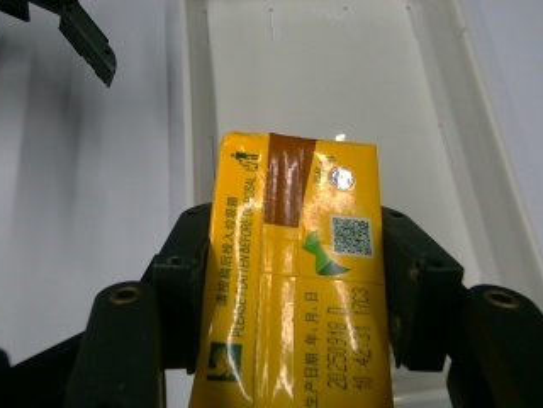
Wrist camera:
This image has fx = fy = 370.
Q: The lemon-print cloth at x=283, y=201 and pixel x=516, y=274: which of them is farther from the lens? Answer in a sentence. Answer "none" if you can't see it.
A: none
Q: Please report the distance between the lens and the carton at x=299, y=281. In centimetres, please. Tell me briefly. Answer "none" if you can't see it.
A: 8.2cm from the camera.
Q: I'd like the distance from the camera to pixel x=411, y=199. In centimetres, please. Tell me briefly.
A: Estimated at 27.0cm.
Q: Which one is closer up, pixel x=477, y=133 or pixel x=380, y=313? Answer in a sentence.
A: Pretty sure it's pixel x=380, y=313.
